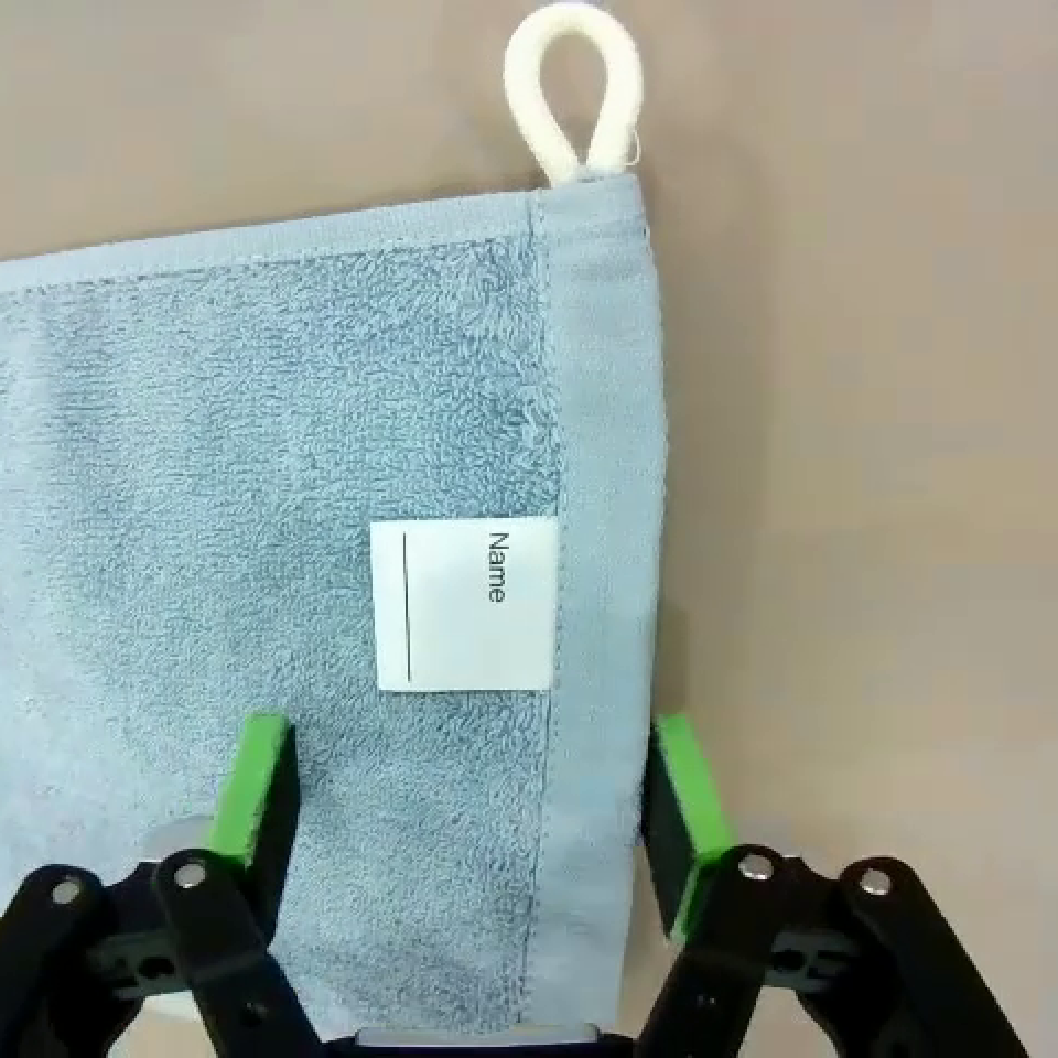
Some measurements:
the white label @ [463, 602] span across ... 33 millimetres
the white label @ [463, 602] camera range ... 141 millimetres
